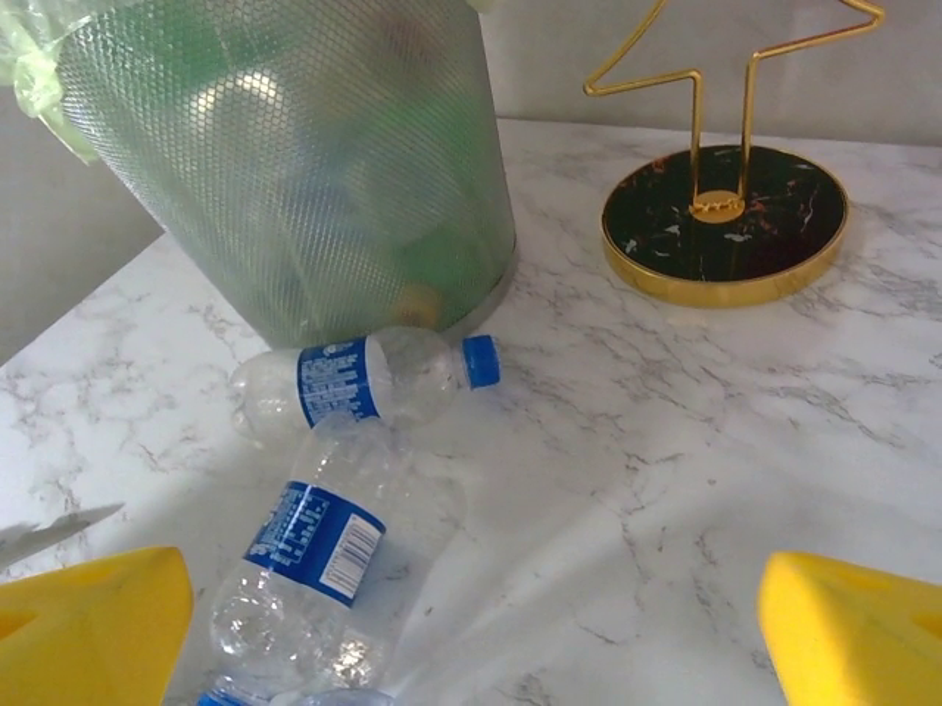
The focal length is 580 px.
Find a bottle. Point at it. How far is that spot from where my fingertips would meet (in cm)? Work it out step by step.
Where the fingertips would meet: pixel (474, 581), depth ≈ 9.3 cm
Bottle: pixel (401, 374), depth ≈ 32.8 cm
Forward = object depth - fingertip depth = 32.8 - 9.3 = 23.5 cm
Right of the fingertips ≈ -4.0 cm
Down from the fingertips ≈ -2.7 cm
Straight-line distance = sqrt(forward^2 + right^2 + down^2) = sqrt(23.5^2 + (-4.0)^2 + (-2.7)^2) = 24.0 cm
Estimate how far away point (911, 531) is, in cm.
25.1
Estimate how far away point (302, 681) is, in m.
0.266
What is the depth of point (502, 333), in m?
0.392
